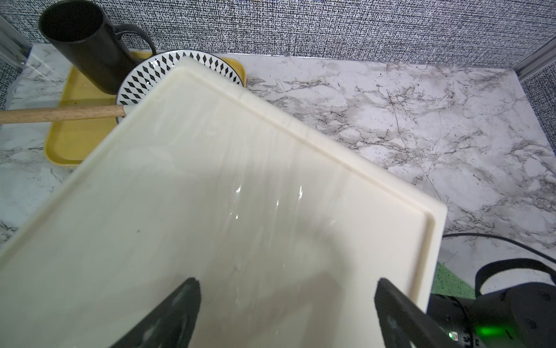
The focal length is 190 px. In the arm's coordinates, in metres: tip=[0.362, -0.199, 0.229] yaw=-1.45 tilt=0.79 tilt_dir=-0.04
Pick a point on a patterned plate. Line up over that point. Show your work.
Patterned plate: pixel (144, 78)
Where the gripper would land: (283, 286)
Error right in the picture: about -0.208 m
Error up in the picture: about 0.270 m
Picture right, in the arm's axes = (cos(yaw), sin(yaw)) = (cos(-1.45), sin(-1.45)) = (0.121, -0.993)
Picture up, in the arm's axes = (-sin(yaw), cos(yaw)) = (0.993, 0.121)
Move = error right * picture right + error up * picture up = -0.208 * (0.121, -0.993) + 0.270 * (0.993, 0.121) = (0.243, 0.239) m
Goal = tip + move = (0.362, -0.199) + (0.243, 0.239) = (0.605, 0.040) m
Length of the move = sqrt(0.243^2 + 0.239^2) = 0.341 m
Lined up already (within 0.02 m)? 0.341 >= 0.02, so no
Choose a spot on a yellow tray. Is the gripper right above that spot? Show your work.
Yellow tray: pixel (69, 144)
Where the gripper would land: (283, 286)
Error right in the picture: about -0.310 m
Error up in the picture: about 0.162 m
Picture right, in the arm's axes = (cos(yaw), sin(yaw)) = (cos(-1.45), sin(-1.45)) = (0.121, -0.993)
Picture up, in the arm's axes = (-sin(yaw), cos(yaw)) = (0.993, 0.121)
Move = error right * picture right + error up * picture up = -0.310 * (0.121, -0.993) + 0.162 * (0.993, 0.121) = (0.123, 0.327) m
Goal = tip + move = (0.362, -0.199) + (0.123, 0.327) = (0.485, 0.128) m
Length of the move = sqrt(0.123^2 + 0.327^2) = 0.349 m
Lined up (within 0.02 m)? 0.349 >= 0.02, so no
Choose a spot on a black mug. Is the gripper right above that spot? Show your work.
Black mug: pixel (81, 45)
Where the gripper would land: (283, 286)
Error right in the picture: about -0.255 m
Error up in the picture: about 0.260 m
Picture right, in the arm's axes = (cos(yaw), sin(yaw)) = (cos(-1.45), sin(-1.45)) = (0.121, -0.993)
Picture up, in the arm's axes = (-sin(yaw), cos(yaw)) = (0.993, 0.121)
Move = error right * picture right + error up * picture up = -0.255 * (0.121, -0.993) + 0.260 * (0.993, 0.121) = (0.227, 0.285) m
Goal = tip + move = (0.362, -0.199) + (0.227, 0.285) = (0.589, 0.086) m
Length of the move = sqrt(0.227^2 + 0.285^2) = 0.364 m
Lined up (within 0.02 m)? 0.364 >= 0.02, so no
